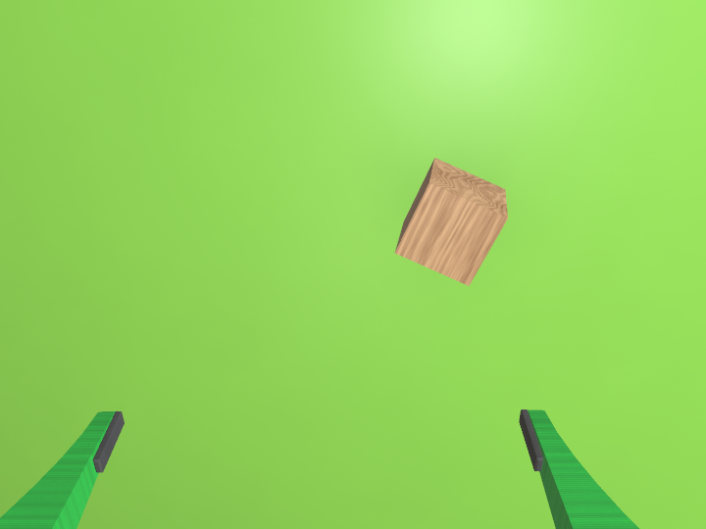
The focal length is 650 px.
Q1. Camera distance of the block near <453, 221>? I need it in cm. Format: JSON
A1. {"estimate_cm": 26.7}

Q2. How far does point <337, 220> lie from the point of view of this shot? I need it in cm. Format: JSON
A2. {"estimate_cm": 31.5}

Q3. From this vantage point, how far off is point <695, 338>? I need it in cm. Format: JSON
A3. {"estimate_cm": 30.8}

Q4. How far away does point <475, 294> sit from the point where this was shot? I need it in cm. Format: JSON
A4. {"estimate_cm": 31.9}

Q5. Looking at this photo, is point <457, 54> or point <30, 483> farther from where the picture was taken? Format: JSON
A5. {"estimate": "point <30, 483>"}

Q6. the camera and point <424, 355> less than 10 centimetres apart? Format: JSON
A6. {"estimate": false}

Q7. What's the z-distance of point <471, 65> from the camera? I need it in cm. Format: JSON
A7. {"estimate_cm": 27.2}

